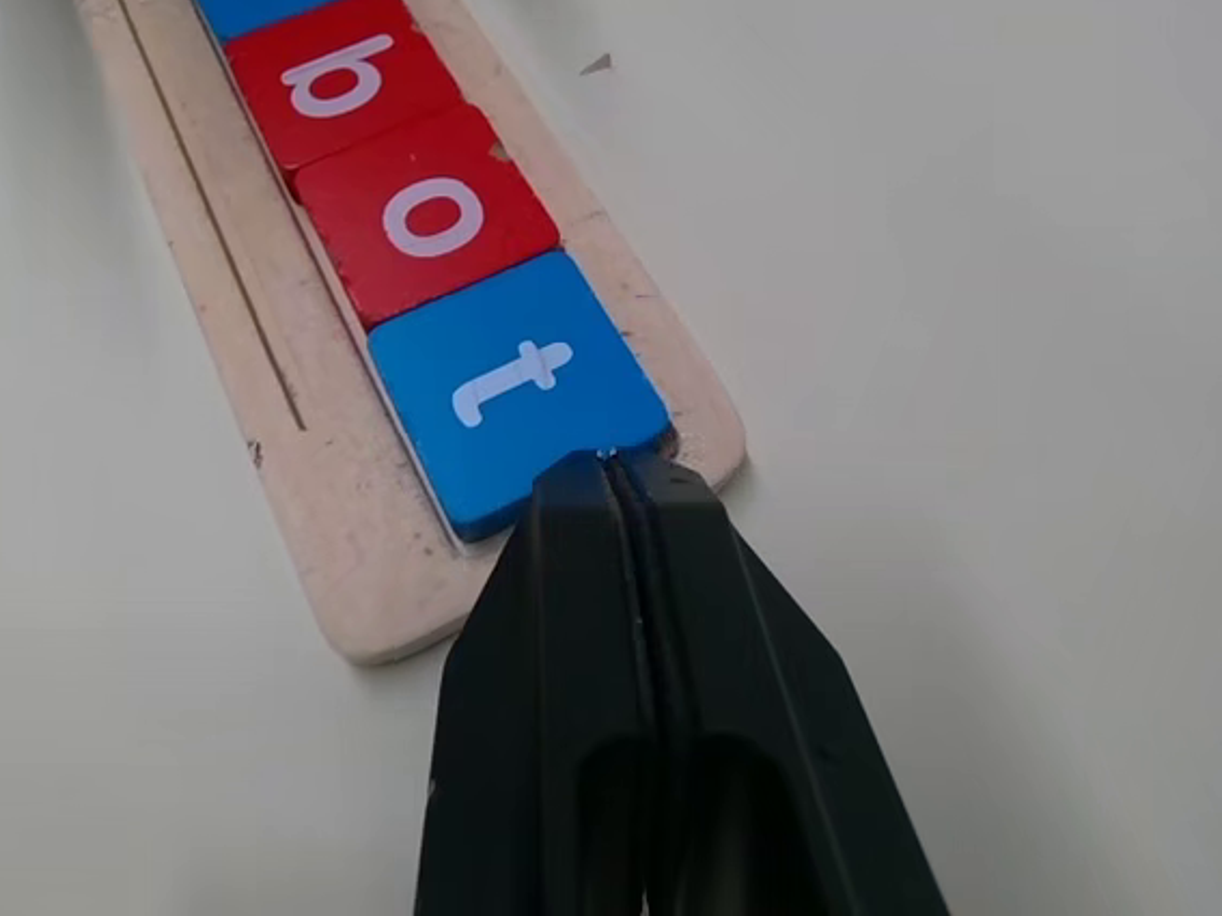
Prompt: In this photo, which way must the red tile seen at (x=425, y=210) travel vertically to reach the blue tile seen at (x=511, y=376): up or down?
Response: down

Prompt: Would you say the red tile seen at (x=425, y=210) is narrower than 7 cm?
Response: yes

